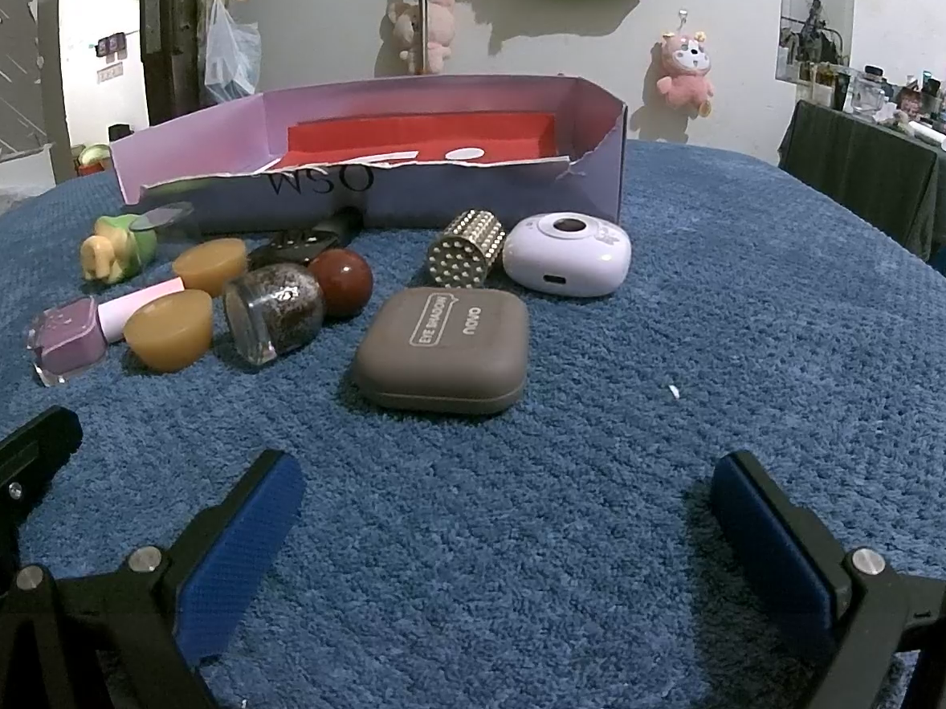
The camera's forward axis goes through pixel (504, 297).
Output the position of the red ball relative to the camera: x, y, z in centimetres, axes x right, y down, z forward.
(-5.8, -1.2, 16.6)
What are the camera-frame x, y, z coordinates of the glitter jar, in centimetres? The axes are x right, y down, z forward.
(-7.5, -0.2, 14.6)
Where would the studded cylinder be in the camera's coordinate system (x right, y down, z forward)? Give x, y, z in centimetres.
(-1.6, -2.3, 19.0)
